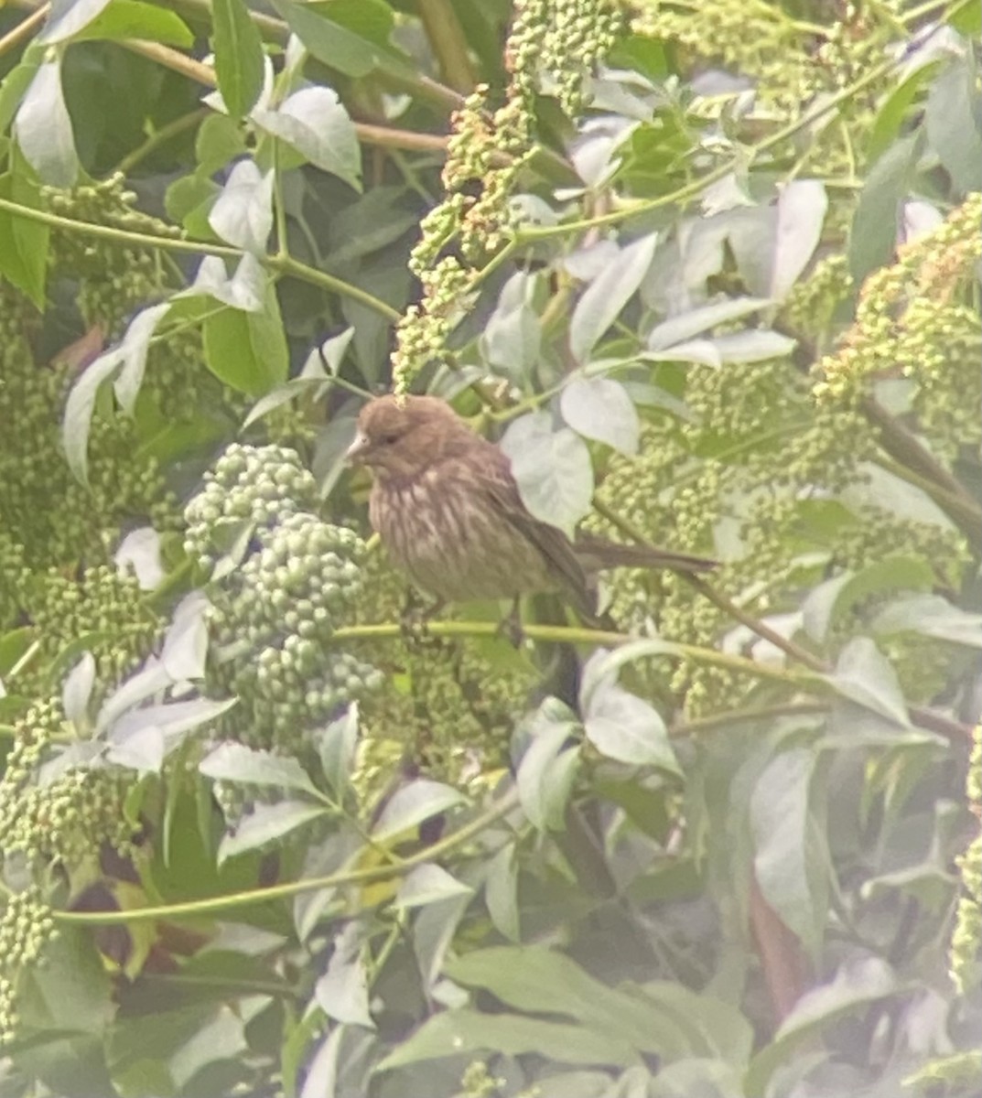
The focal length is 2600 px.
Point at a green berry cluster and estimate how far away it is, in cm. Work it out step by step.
Location: (275, 597)
Opposite edges: (253, 446), (297, 746)
Apparent size = sqrt((297 - 253)**2 + (746 - 446)**2) = 303 px
Actual size ~ 10.5 cm
Distance from the camera = focal length * actual size / apparent size = 2600 * 10.5 / 303 = 90.1 cm
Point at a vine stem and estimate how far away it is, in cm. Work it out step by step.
Location: (300, 886)
Opposite edges: (56, 919), (517, 803)
Apparent size = sqrt((517 - 56)**2 + (919 - 803)**2) = 475 px
Actual size ~ 17.0 cm
Distance from the camera = focal length * actual size / apparent size = 2600 * 17.0 / 475 = 93.1 cm
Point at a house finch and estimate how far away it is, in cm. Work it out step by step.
Location: (472, 511)
Opposite edges: (354, 443), (700, 571)
Apparent size = sqrt((700 - 354)**2 + (571 - 443)**2) = 369 px
Actual size ~ 12.6 cm
Distance from the camera = focal length * actual size / apparent size = 2600 * 12.6 / 369 = 88.8 cm
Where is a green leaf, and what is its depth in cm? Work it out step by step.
Location: (505, 1041)
Opposite edges: (398, 1045), (629, 1048)
Apparent size = sqrt((629 - 398)**2 + (1048 - 1045)**2) = 231 px
Actual size ~ 8.0 cm
Distance from the camera = focal length * actual size / apparent size = 2600 * 8.0 / 231 = 90.0 cm
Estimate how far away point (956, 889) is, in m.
0.84
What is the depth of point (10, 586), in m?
0.95
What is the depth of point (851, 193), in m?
0.84
